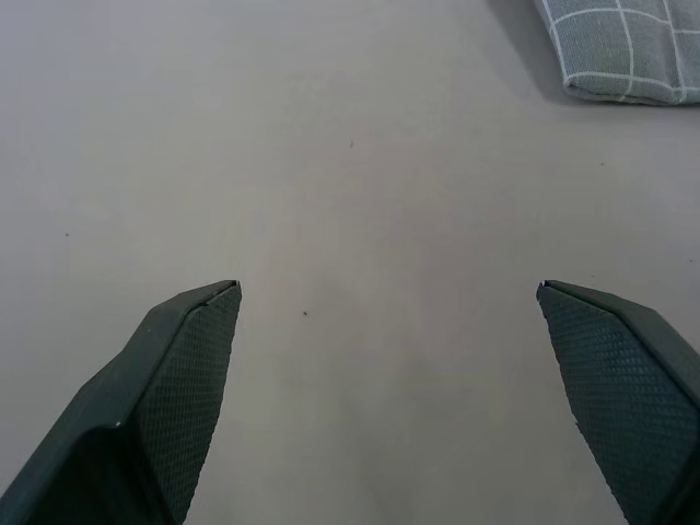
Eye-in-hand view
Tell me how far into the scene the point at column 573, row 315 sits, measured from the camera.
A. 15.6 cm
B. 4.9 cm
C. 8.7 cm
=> C.
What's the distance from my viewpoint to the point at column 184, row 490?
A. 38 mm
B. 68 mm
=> B.
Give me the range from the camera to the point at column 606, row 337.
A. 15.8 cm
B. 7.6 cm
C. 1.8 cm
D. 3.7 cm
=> B.
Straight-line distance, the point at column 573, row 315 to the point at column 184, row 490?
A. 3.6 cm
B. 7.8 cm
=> B.
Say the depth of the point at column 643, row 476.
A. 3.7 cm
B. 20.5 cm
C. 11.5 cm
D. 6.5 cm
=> D.
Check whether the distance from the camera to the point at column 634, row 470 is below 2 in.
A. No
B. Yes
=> A.
